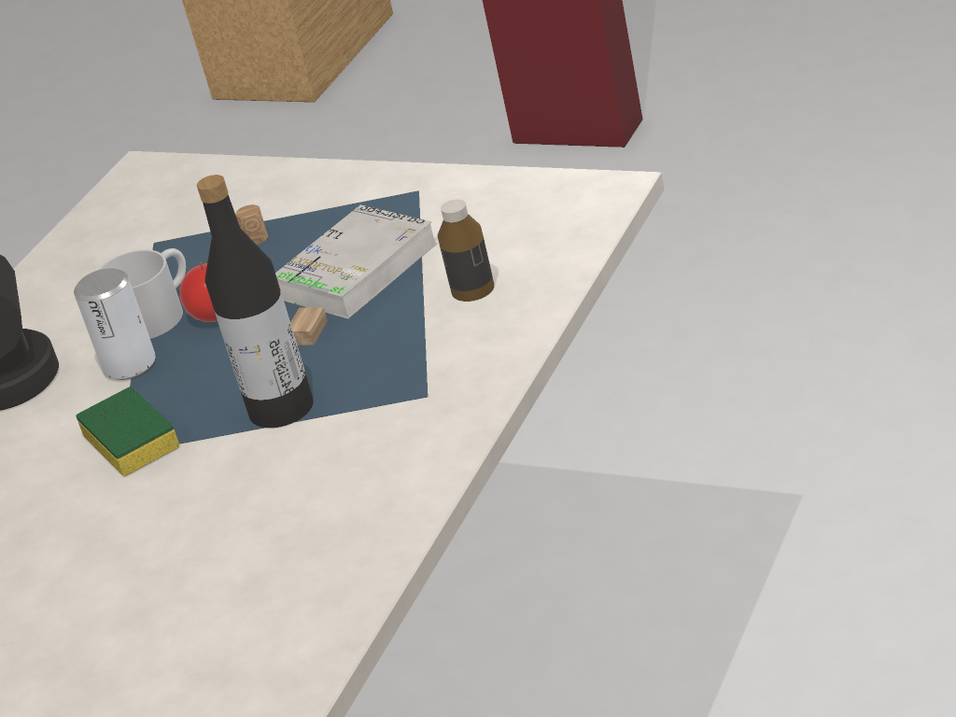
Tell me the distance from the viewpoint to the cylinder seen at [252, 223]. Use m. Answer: 2.65
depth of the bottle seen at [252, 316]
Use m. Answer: 2.23
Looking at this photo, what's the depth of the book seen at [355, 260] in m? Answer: 2.52
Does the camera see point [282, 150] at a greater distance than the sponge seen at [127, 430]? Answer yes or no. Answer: Yes.
